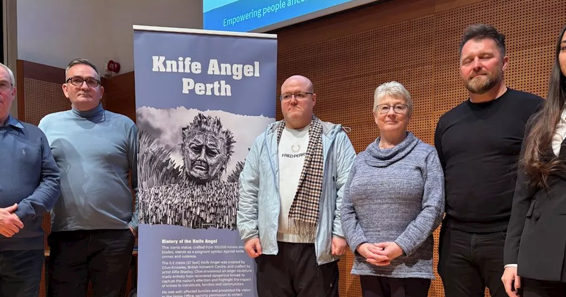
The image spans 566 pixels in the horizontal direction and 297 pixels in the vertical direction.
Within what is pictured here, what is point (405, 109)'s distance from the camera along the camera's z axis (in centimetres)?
225

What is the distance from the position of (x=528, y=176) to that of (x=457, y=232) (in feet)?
1.50

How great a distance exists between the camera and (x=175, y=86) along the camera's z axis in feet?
9.27

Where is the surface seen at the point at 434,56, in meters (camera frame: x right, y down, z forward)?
(1.07, -0.65, 3.32)

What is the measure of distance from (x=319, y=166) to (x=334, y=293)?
68 centimetres

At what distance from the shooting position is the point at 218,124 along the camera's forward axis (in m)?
2.86

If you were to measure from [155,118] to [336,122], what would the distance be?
1.64m

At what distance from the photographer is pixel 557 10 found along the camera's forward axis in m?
2.78

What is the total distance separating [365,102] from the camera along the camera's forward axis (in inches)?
146

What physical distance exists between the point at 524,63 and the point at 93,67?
105 inches

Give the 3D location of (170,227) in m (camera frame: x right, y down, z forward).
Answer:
(-0.68, 0.48, 2.79)

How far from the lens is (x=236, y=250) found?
9.27ft

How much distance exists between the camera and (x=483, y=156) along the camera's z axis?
2035mm

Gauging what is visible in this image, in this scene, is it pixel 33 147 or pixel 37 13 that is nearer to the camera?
pixel 33 147

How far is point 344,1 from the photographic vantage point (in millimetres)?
3566

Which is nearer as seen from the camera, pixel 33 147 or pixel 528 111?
pixel 528 111

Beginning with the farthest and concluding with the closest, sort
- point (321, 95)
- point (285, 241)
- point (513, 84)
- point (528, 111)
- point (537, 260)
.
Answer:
point (321, 95) > point (513, 84) > point (285, 241) > point (528, 111) > point (537, 260)

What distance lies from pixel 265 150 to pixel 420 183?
891mm

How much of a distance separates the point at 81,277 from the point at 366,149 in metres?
1.78

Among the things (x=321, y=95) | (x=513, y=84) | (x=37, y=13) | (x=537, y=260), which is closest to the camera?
(x=537, y=260)

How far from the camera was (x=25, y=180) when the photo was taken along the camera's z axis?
2532mm

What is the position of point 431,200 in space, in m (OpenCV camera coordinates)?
(0.67, 0.24, 2.10)

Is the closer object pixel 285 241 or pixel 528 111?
pixel 528 111
